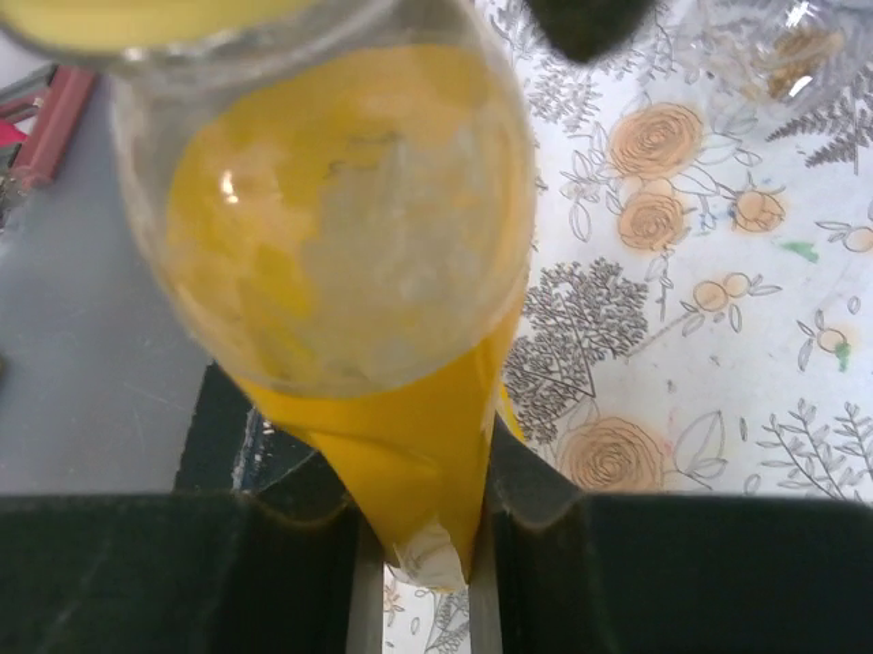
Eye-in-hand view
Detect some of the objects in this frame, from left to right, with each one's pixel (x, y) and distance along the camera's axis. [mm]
red plastic object: [37, 162]; 554 mm
dark green object: [228, 443]; 307 mm
clear plastic bag: [789, 59]; 220 mm

